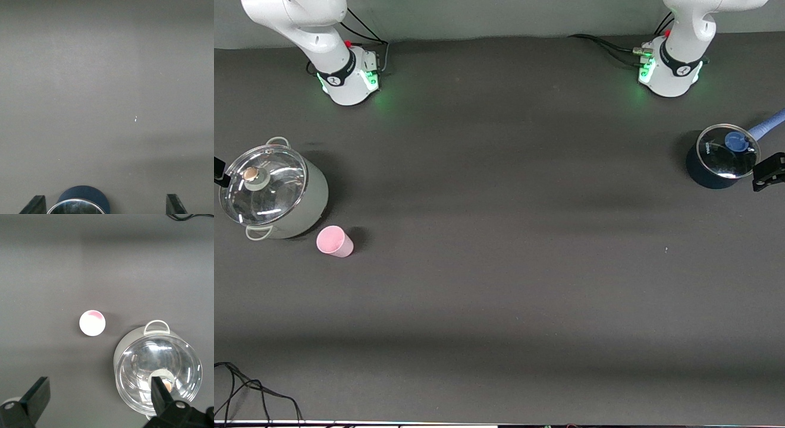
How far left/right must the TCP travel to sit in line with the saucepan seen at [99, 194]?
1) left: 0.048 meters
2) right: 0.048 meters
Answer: 1
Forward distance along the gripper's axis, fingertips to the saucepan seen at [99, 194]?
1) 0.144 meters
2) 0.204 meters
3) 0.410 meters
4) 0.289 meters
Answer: 3
